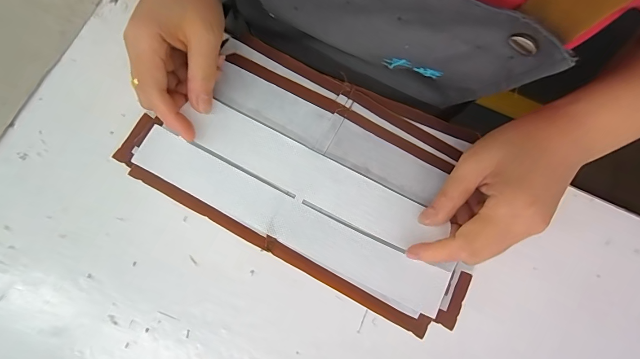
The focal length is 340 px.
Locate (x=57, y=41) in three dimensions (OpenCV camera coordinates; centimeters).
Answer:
(-21.6, -11.4, 28.1)

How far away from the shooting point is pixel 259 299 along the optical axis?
0.244 m

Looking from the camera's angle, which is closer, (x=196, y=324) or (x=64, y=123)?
(x=196, y=324)

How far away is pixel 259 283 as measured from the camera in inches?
9.71

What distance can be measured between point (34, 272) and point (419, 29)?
0.993 ft

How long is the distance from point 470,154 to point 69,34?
1.092 feet

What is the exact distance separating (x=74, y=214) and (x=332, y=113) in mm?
209

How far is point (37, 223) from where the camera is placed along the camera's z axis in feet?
0.824

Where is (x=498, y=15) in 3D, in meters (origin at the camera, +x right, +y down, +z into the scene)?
(0.078, -0.071, 0.148)

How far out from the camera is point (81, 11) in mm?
290

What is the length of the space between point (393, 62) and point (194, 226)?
18.1 cm

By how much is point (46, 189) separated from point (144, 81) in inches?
4.82

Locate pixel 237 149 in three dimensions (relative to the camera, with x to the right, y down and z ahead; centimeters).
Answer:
(-6.1, -2.3, 25.4)

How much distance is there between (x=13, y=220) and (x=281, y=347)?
0.217 meters

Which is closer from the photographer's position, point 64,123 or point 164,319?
point 164,319

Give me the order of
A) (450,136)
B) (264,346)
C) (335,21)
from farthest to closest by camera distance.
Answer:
(450,136) → (264,346) → (335,21)

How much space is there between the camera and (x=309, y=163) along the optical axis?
0.837 feet

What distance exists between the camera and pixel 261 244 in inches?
9.50

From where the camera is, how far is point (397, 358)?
0.239 meters

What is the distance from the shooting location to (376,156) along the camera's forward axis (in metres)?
0.262

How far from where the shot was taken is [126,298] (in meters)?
0.241

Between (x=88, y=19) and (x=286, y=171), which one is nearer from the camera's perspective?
(x=286, y=171)

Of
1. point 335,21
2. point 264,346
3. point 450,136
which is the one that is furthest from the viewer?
point 450,136
